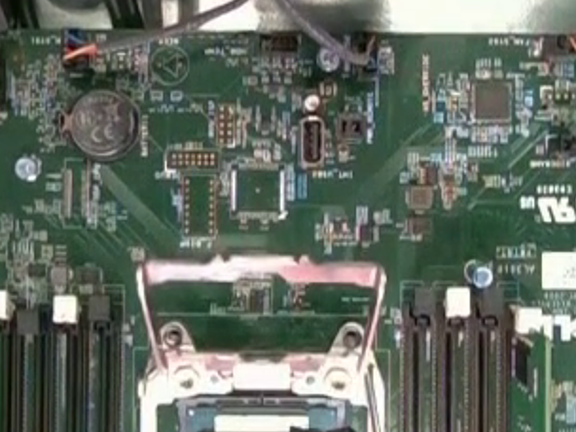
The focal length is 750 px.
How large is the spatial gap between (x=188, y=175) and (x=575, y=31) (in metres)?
0.139

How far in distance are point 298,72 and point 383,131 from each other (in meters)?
0.033

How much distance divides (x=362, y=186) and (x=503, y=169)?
0.147ft

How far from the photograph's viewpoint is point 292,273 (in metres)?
0.238

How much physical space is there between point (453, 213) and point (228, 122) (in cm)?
7.7

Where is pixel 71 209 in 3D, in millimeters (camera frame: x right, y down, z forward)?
(-68, -2, 236)

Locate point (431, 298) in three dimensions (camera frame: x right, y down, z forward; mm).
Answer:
(41, 23, 220)

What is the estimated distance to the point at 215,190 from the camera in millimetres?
237

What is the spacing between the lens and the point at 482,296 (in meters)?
0.225

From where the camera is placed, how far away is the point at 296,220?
23.8cm

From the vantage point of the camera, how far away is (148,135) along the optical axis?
235 mm

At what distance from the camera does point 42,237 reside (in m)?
0.237

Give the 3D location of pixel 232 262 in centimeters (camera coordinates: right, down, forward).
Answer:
(-1.8, 1.4, 23.7)

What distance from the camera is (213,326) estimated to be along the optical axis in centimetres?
23.9

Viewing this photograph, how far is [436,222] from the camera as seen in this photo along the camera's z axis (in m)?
0.239

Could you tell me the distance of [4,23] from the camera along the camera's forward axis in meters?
0.222

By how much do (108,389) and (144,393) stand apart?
0.011 metres

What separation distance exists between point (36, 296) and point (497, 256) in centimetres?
14.6
